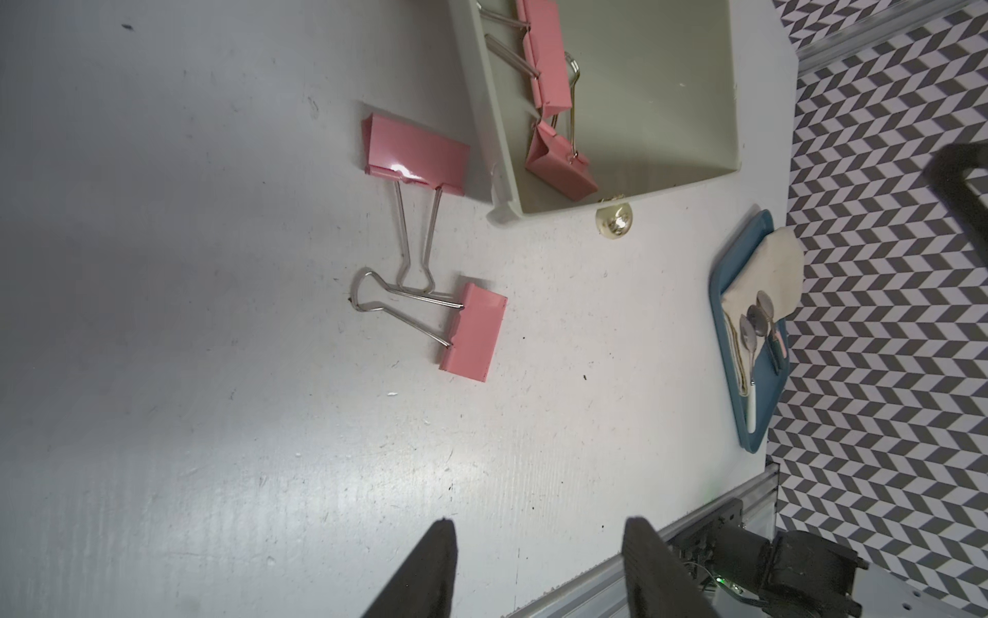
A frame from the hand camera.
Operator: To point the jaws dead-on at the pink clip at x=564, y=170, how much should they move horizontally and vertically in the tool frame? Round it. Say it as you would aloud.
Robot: Three centimetres right, then seven centimetres up.
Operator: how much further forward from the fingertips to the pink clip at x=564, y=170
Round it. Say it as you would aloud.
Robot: Eighteen centimetres.
